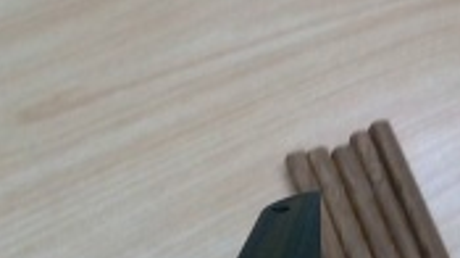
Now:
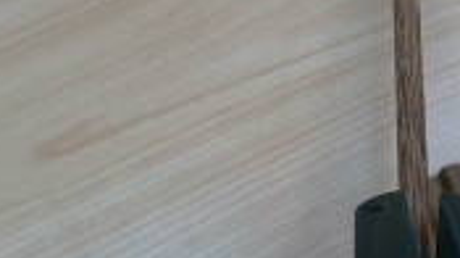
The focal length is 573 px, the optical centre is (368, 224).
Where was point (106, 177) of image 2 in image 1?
[82, 136]
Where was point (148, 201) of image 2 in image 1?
[119, 154]
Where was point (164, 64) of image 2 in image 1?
[134, 47]
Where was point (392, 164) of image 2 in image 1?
[330, 125]
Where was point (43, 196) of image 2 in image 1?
[25, 150]
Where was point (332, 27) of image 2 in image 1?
[280, 20]
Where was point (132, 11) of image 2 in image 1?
[106, 6]
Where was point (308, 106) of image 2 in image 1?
[259, 81]
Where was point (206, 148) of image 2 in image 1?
[170, 113]
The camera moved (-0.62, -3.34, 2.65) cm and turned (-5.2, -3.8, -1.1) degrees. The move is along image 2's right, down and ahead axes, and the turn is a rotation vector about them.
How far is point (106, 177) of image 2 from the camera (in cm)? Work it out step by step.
Same point in image 1: (82, 136)
Lens distortion: small
With the camera's turn undone = (82, 136) rotated by (5.2, 3.8, 1.1) degrees = (125, 80)
Parallax in y = 80 − 177 = -97 px
Pixels from centre = 80 − 224 = -144 px
Depth = (focal length × move down − pixels from centre × move ahead) / parallax = (573 × (-3.34) − (-144) × 2.65) / (-97) = (-1913.82 − (-381.6)) / (-97) = -1532.22 / (-97) = 15.8 cm
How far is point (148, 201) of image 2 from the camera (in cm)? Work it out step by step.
Same point in image 1: (119, 154)
Lens distortion: small
With the camera's turn undone = (119, 154) rotated by (5.2, 3.8, 1.1) degrees = (161, 99)
Parallax in y = 99 − 201 = -102 px
Pixels from centre = 99 − 224 = -125 px
Depth = (focal length × move down − pixels from centre × move ahead) / parallax = (573 × (-3.34) − (-125) × 2.65) / (-102) = (-1913.82 − (-331.25)) / (-102) = -1582.57 / (-102) = 15.5 cm
